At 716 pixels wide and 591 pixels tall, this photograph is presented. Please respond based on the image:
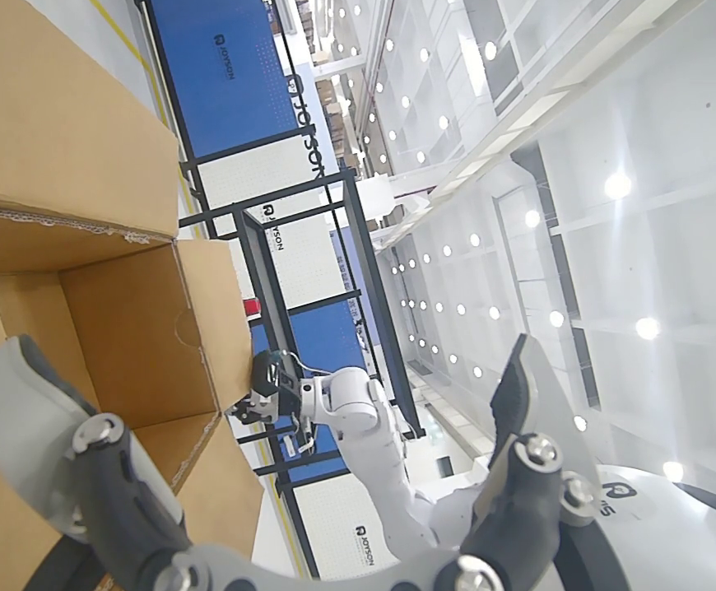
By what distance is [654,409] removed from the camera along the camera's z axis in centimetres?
459.0

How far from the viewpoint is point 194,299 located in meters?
0.476

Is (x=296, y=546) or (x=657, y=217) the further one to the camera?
(x=657, y=217)

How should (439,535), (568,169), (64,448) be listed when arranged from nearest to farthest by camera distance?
1. (64,448)
2. (439,535)
3. (568,169)

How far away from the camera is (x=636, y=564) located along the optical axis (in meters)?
0.337

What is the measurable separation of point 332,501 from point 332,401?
302.8 cm

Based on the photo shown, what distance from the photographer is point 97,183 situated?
0.928 ft

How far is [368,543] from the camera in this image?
328.2cm

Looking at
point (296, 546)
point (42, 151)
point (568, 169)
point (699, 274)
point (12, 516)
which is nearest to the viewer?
point (12, 516)

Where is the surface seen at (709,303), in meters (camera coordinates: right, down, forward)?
(3.704, 0.078, 4.262)

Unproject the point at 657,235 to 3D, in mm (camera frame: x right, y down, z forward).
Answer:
(3161, -630, 4348)

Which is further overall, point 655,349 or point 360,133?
point 360,133

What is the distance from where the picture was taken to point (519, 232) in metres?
5.921

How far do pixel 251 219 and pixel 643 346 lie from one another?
16.476 feet

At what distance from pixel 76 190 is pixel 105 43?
109.13 inches

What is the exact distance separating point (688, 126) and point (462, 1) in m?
2.955

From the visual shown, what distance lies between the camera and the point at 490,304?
6.599 metres

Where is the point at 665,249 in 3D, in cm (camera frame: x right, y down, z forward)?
(325.1, -48.3, 434.2)

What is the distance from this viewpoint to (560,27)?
4537mm

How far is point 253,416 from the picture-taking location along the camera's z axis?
25.14 inches

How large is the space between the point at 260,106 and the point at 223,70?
0.395m

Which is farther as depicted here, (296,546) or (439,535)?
(296,546)

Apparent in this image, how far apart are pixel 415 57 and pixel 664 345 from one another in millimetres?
5070
